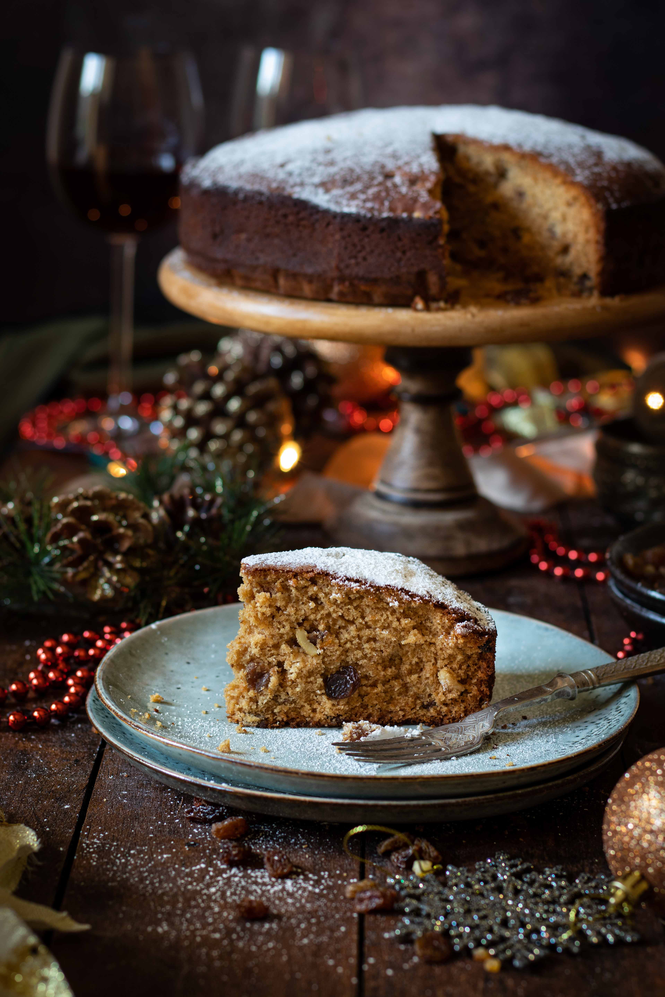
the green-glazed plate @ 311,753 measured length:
19.7cm
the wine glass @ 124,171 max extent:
21.8cm
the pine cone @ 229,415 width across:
6.9cm
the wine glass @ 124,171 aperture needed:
7.4cm
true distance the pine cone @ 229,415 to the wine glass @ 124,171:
15.7cm
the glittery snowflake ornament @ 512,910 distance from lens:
54.5cm
